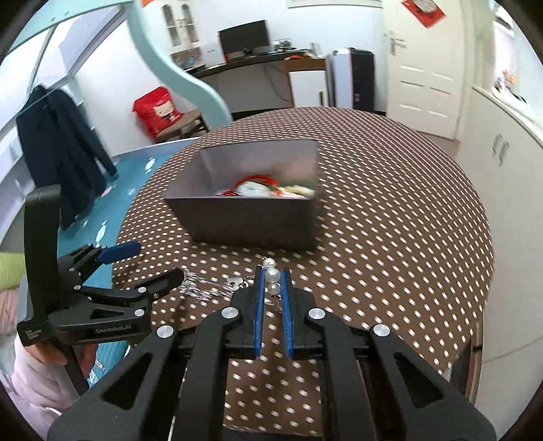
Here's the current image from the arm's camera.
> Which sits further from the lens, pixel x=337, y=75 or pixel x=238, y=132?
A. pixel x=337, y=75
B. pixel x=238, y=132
A. pixel x=337, y=75
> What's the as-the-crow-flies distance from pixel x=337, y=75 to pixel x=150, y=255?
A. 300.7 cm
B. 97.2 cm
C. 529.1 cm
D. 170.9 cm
D. 170.9 cm
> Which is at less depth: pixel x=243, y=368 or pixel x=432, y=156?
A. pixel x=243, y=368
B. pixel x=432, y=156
A. pixel x=243, y=368
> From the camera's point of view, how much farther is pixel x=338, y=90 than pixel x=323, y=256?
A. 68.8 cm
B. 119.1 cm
B. 119.1 cm
